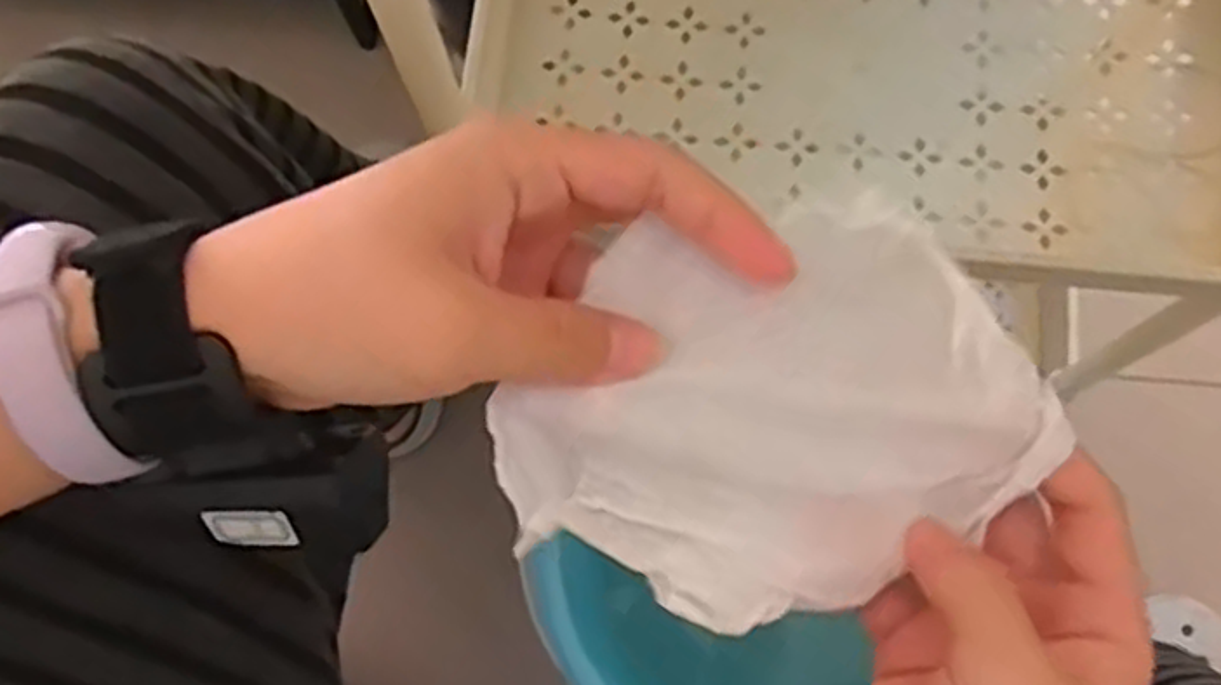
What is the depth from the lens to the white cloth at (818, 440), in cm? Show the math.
Edge pixels: (488, 433), (1075, 433)
Real size across the view: about 15.6 cm
Size in pixels = 1075 - 488 = 587 px
Focal length: about 1070 px
Distance = focal length * real size / size in pixels = 1070 * 15.6 / 587 = 28.4 cm
